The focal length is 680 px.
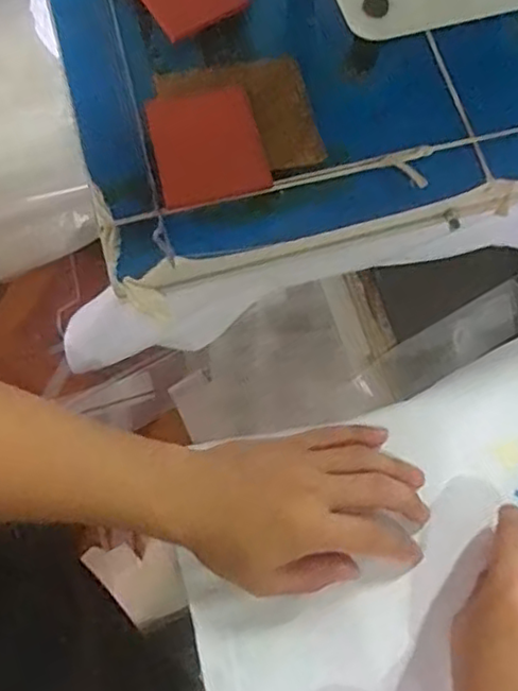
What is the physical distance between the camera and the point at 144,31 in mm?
515

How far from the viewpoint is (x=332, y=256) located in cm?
53.9

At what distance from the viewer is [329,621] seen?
18.23 inches

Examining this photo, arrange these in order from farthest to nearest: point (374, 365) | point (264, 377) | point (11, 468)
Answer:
point (264, 377), point (374, 365), point (11, 468)

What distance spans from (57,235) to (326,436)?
2.987 ft

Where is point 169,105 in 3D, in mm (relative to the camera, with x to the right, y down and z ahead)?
(-66, -176, 474)

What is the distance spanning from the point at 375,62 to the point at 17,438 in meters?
0.376

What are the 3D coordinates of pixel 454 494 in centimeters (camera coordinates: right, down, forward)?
(13.0, 9.7, 47.9)

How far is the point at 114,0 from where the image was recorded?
0.531m

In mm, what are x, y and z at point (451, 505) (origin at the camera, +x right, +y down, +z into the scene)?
(127, 104, 476)

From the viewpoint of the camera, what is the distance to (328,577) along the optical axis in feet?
1.454

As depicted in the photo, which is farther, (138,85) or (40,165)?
(40,165)

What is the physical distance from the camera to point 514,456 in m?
0.488

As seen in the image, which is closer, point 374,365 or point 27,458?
point 27,458

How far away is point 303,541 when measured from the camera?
0.430 metres

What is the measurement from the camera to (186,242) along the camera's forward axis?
0.462 meters

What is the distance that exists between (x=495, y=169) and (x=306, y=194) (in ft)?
0.462

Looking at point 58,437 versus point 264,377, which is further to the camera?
point 264,377

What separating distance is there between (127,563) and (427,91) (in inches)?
41.32

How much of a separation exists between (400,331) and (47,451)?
1.110ft

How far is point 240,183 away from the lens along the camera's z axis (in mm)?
466

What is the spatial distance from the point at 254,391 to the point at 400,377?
387 mm

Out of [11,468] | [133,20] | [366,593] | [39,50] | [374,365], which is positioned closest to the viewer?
[11,468]
